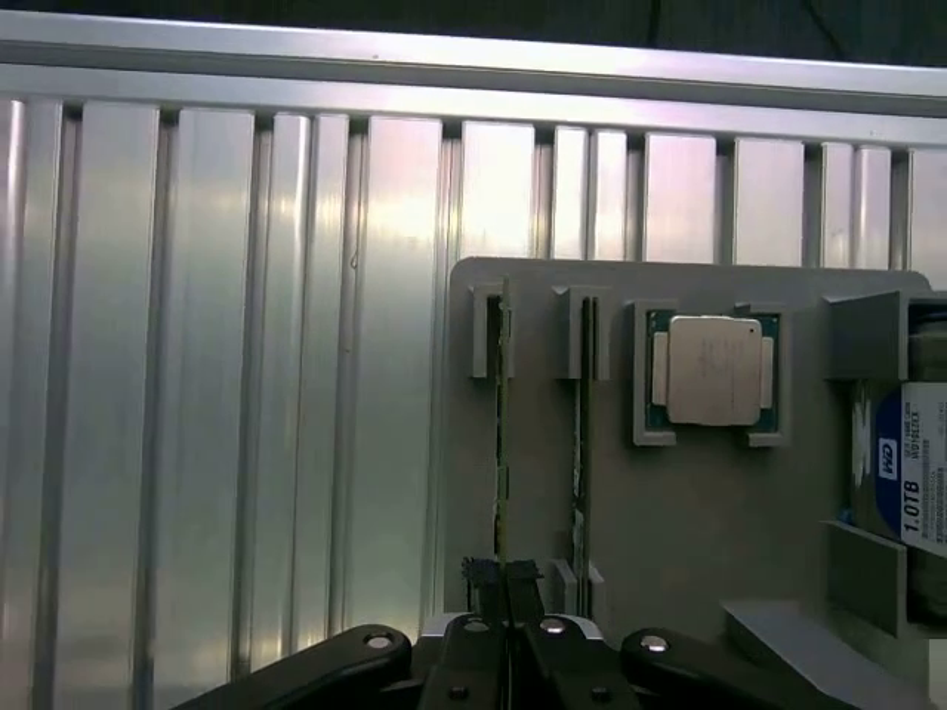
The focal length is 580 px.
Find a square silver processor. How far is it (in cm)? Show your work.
Pixel: (715, 351)
Edges: (714, 317), (714, 425)
Size in pixels = 425 - 317 = 108 px
Real size ≈ 4.3 cm
Depth = focal length × real size / size in pixels = 580 × 4.3 / 108 = 23.1 cm
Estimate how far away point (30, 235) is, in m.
0.240
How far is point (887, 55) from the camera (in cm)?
117.6
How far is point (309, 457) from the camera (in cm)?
24.3
